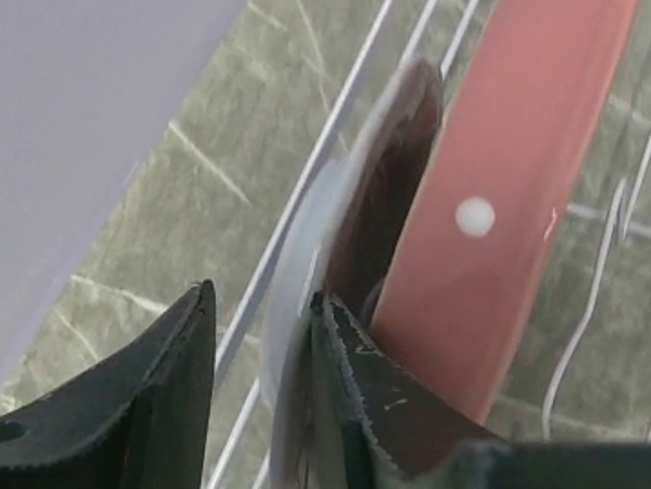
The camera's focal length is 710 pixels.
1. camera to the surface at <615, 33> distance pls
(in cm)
roughly 12.3 cm
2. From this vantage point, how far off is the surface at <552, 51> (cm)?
roughly 12.6 cm
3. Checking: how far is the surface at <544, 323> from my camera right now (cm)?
roughly 30.5 cm
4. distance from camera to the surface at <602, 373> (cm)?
roughly 29.5 cm
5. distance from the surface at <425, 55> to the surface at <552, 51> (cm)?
roughly 23.7 cm
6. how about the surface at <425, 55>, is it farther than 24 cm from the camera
yes
